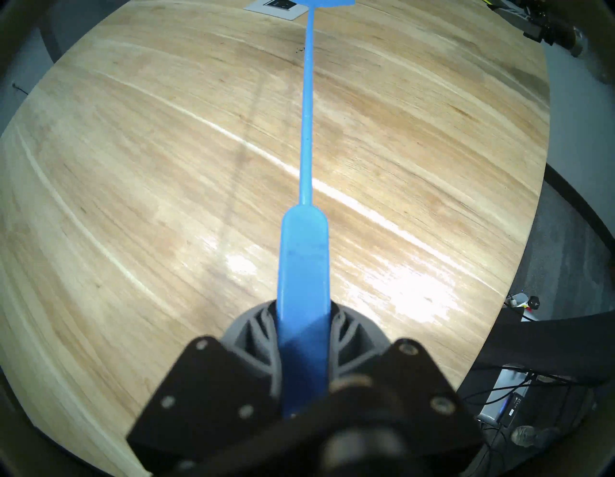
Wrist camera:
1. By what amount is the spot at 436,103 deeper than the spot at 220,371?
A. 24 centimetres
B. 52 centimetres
A
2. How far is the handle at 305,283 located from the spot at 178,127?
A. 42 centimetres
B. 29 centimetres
B
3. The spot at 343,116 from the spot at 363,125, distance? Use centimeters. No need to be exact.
3 centimetres
